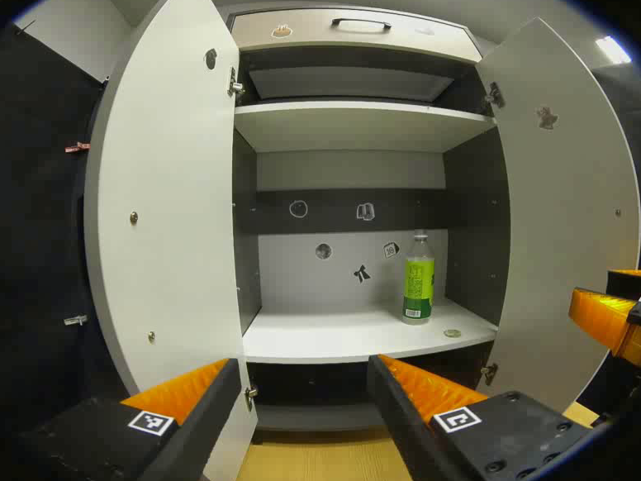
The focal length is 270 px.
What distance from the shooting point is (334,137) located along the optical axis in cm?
53.5

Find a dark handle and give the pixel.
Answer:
[360,22]

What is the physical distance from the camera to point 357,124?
45.5 cm

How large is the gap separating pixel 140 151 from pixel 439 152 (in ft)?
2.273

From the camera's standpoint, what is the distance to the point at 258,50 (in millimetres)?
355

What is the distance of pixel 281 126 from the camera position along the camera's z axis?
45.0cm

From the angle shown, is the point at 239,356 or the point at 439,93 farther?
the point at 439,93

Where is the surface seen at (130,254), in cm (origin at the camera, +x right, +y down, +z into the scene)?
(-12.7, 1.1, 14.5)

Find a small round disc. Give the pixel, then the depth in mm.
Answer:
(452, 333), 443 mm

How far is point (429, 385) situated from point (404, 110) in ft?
1.446

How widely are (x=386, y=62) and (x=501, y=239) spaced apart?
458mm

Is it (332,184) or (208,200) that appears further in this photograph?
(332,184)

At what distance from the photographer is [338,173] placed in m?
0.642

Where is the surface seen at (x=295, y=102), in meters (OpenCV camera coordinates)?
(-0.037, -0.251, 0.371)

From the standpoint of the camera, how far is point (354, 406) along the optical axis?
468 mm

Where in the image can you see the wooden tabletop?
(311, 473)

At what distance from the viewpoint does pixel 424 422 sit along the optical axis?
0.074 metres

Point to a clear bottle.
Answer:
[418,278]

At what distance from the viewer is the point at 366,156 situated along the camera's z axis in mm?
644

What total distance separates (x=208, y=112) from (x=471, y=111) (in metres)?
0.514

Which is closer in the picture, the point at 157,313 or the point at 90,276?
the point at 90,276
